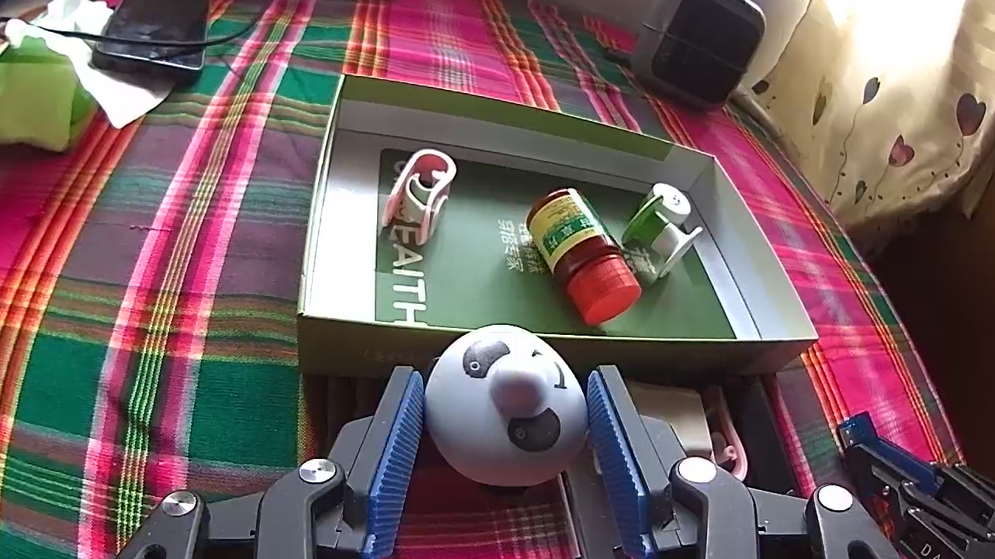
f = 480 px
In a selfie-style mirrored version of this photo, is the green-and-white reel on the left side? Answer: yes
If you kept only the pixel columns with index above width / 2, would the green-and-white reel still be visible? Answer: yes
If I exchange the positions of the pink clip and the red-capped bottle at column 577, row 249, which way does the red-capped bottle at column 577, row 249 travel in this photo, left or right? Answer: left
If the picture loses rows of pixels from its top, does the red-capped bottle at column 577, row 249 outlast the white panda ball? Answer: no
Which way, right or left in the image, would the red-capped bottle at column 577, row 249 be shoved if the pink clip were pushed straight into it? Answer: right
